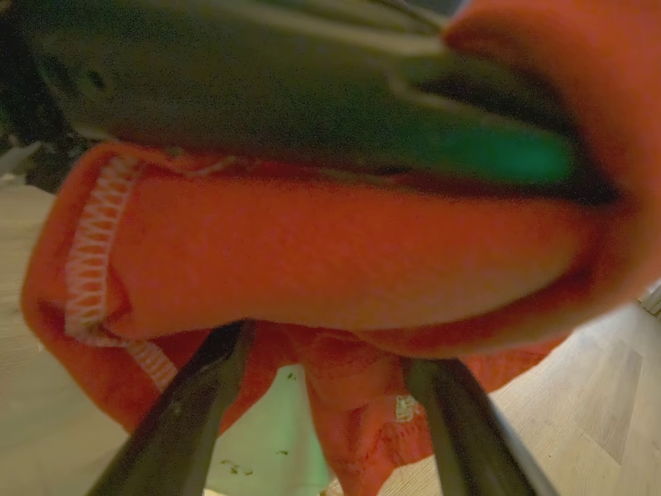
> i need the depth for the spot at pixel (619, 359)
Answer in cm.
163.1cm
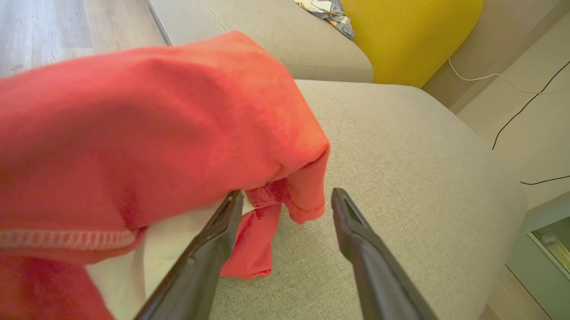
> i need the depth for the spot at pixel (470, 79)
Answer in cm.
83.8cm
